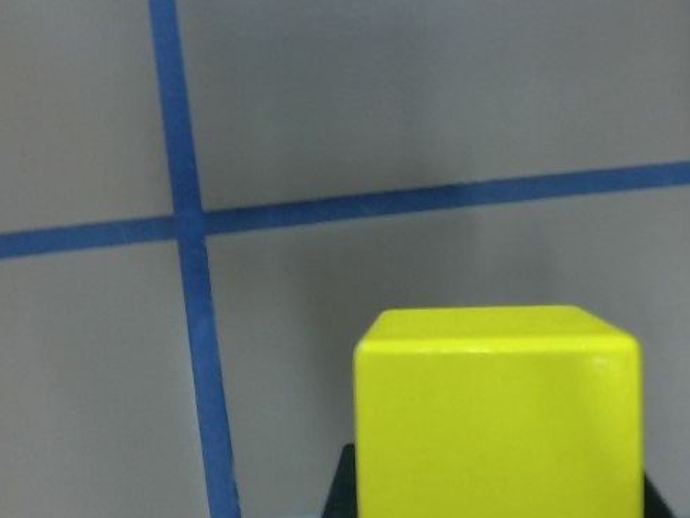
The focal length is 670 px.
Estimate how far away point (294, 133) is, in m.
0.269
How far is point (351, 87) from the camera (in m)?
0.269
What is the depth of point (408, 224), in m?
0.276
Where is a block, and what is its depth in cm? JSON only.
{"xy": [498, 417], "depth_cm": 11.5}
